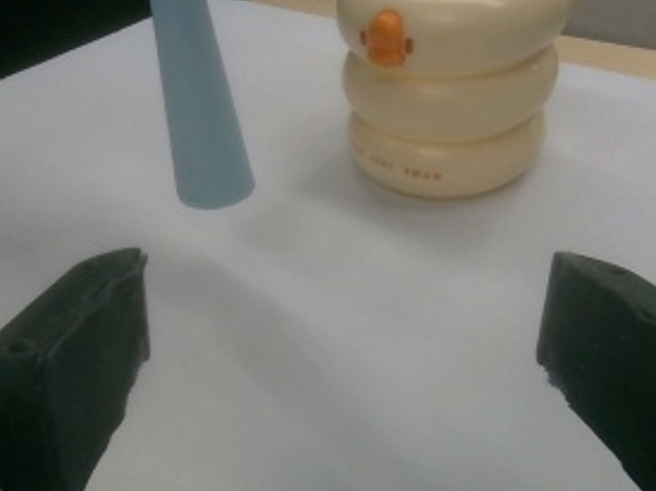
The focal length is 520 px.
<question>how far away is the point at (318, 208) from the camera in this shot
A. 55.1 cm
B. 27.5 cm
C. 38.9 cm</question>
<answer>B.</answer>
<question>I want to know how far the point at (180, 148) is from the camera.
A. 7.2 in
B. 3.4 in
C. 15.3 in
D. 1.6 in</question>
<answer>A.</answer>
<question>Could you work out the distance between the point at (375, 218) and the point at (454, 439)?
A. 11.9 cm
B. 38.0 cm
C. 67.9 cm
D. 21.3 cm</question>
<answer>A.</answer>
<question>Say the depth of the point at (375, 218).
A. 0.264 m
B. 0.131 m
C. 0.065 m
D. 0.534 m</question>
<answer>A.</answer>
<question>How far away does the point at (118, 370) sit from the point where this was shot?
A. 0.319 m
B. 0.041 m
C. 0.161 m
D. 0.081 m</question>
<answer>D.</answer>
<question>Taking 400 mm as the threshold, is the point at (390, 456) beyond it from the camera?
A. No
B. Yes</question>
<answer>A.</answer>
